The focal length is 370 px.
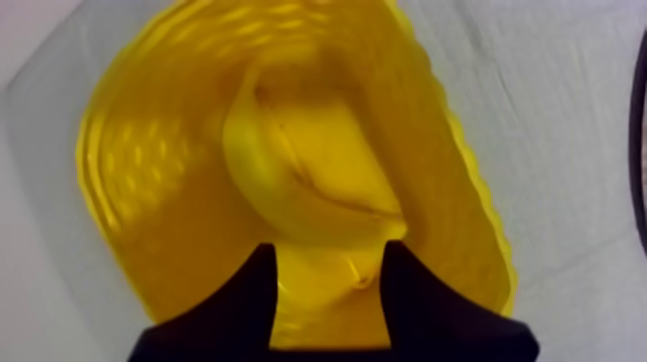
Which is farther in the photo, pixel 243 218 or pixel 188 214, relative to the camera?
pixel 243 218

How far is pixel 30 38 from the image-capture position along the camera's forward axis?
292 mm

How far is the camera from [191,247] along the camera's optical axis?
249 millimetres

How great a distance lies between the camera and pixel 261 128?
0.258m

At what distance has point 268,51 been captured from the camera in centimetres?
23.8

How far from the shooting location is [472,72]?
241 millimetres

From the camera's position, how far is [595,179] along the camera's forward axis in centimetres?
23.7

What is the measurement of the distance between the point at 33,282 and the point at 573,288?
1.971 ft

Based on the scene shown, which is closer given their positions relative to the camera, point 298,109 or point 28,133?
point 298,109

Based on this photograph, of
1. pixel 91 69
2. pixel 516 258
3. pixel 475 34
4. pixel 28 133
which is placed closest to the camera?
pixel 475 34

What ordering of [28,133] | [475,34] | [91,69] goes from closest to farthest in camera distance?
1. [475,34]
2. [91,69]
3. [28,133]

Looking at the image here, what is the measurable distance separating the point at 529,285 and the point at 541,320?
41mm

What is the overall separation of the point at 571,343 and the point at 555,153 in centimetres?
18.3

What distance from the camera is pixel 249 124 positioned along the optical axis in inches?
10.11

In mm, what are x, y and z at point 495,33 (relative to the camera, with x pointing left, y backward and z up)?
(-123, -230, 107)

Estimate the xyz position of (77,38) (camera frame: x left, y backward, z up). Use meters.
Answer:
(0.240, -0.285, 0.141)

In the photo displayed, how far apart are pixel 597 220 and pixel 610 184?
0.032 metres

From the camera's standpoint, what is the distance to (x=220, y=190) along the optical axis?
0.273m

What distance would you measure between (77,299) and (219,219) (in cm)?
25.6

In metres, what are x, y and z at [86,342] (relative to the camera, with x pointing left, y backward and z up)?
(0.300, -0.369, -0.201)

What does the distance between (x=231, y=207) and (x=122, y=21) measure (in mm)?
196

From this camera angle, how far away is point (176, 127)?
24.9 cm

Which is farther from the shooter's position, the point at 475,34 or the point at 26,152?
the point at 26,152
